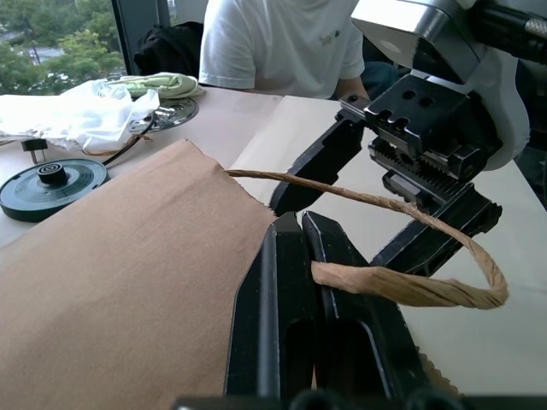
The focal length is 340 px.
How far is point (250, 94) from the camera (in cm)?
75.5
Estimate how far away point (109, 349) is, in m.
0.096
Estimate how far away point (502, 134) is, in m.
0.147
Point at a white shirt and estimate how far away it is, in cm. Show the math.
Location: (282, 47)
Edge pixels: (202, 49), (361, 49)
Apparent span = 361 − 202 = 159 px
True span ≈ 40.1 cm
Distance = focal length × true span / apparent span = 340 × 40.1 / 159 = 85.7 cm
